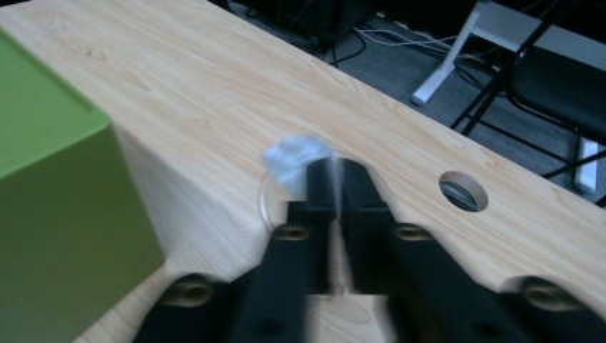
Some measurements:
### What's the length of the vector from the spot at pixel (465, 253) to the spot at pixel (546, 20) (cm)?
Just about 83.9 cm.

### From the camera, how far is the spot at pixel (227, 163) (cm)?
It's roughly 28.0 cm from the lens.

### Let me know the depth of the spot at pixel (465, 253). Give it in cm.
It's 26.0 cm away.

### Is the spot at pixel (605, 213) farther from the camera than the spot at pixel (297, 25)? Reply YES or NO.
NO

### Let me know the depth of the spot at pixel (546, 20). Give it in cm.
Somewhere near 78.1 cm.

### Would you say the spot at pixel (478, 67) is behind the spot at pixel (197, 132), depth-wise, from the camera's view? Reply YES or NO.
YES

